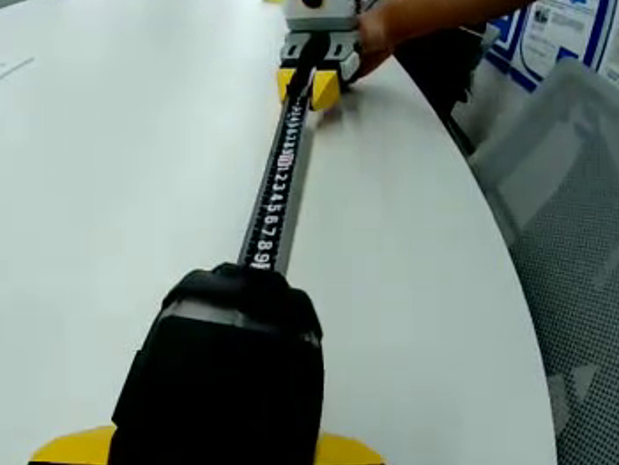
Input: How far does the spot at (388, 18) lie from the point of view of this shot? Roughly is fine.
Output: 418 mm
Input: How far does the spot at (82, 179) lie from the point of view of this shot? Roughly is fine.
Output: 216 mm
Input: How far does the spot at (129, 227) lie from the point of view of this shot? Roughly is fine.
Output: 196 mm
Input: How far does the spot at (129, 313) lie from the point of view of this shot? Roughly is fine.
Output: 157 mm
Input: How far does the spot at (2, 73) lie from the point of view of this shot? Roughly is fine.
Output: 329 mm
